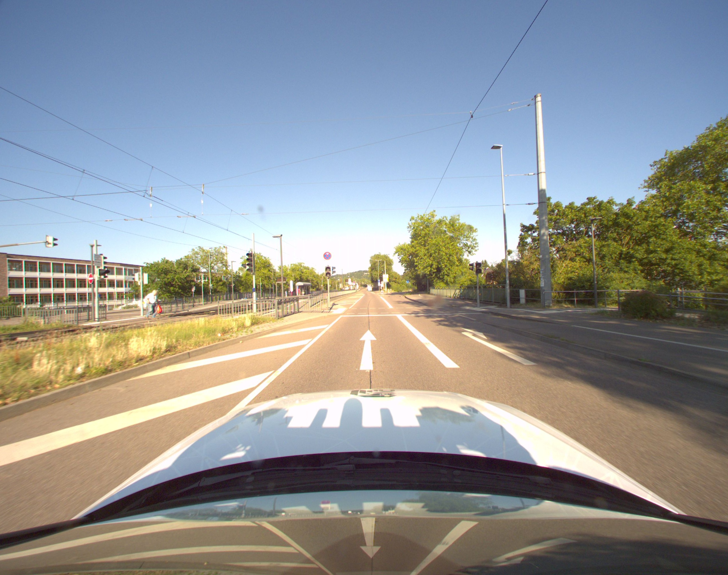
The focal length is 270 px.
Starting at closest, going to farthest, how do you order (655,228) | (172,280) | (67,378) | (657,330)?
(67,378)
(657,330)
(655,228)
(172,280)

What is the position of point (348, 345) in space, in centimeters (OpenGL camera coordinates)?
(-57, -160, -739)

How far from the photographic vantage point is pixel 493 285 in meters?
22.9

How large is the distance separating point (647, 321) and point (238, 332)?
43.1 feet

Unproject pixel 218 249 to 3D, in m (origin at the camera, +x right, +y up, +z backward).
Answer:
(-30.05, 7.19, -54.51)

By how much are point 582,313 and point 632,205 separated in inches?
643

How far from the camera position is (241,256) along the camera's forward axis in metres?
72.4

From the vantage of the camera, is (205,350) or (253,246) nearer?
(205,350)

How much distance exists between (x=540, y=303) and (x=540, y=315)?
187 inches

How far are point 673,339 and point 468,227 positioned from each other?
40.1m

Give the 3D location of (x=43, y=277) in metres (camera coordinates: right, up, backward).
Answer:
(-86.00, 2.19, -72.01)

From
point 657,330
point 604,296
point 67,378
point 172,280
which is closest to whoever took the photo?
point 67,378

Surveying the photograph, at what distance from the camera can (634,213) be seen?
19113 mm

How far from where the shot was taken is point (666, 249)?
19.0m

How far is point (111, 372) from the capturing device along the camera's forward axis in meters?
4.68

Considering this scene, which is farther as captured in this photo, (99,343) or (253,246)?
(253,246)

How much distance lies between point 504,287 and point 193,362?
19152 millimetres

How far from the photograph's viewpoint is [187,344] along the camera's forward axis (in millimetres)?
6699

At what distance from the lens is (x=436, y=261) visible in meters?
47.7

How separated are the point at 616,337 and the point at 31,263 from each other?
11372 centimetres

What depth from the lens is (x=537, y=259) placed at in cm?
1705

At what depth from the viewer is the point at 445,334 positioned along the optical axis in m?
8.80

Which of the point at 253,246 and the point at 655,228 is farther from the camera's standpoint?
the point at 655,228
